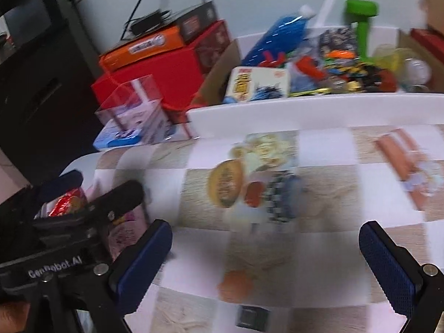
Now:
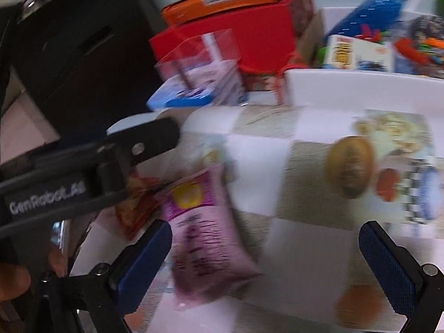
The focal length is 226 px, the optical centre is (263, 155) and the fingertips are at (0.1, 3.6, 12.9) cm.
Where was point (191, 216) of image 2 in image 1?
[120, 228]
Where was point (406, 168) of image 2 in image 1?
[270, 179]
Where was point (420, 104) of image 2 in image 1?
[302, 120]
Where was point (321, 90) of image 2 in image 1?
[216, 123]
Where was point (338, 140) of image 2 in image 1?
[218, 165]
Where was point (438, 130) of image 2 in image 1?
[307, 142]
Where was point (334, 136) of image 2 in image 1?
[216, 162]
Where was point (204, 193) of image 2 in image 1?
[129, 212]
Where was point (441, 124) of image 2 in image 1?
[312, 136]
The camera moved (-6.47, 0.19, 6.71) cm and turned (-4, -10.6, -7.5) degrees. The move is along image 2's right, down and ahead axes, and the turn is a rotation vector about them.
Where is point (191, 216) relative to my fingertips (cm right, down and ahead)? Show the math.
Match in image 1: (120, 228)
Lens distortion: too large to triangulate
Depth ≈ 13.9 cm
Right of the camera ≈ -4.7 cm
Down from the camera ≈ 4.0 cm
From the fingertips = (right, down, depth) - fingertips = (-4.7, 4.0, 13.9) - (0.1, 3.6, 12.9) = (-4.8, 0.4, 1.0) cm
Between the fingers? maybe
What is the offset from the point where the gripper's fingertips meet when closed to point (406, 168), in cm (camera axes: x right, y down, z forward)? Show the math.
Match in image 1: (270, 179)
Lens distortion: too large to triangulate
Depth ≈ 14.9 cm
Right of the camera ≈ 11.0 cm
Down from the camera ≈ 1.0 cm
From the fingertips = (right, down, depth) - fingertips = (11.0, 1.0, 14.9) - (0.1, 3.6, 12.9) = (10.9, -2.6, 2.0) cm
Between the fingers? no
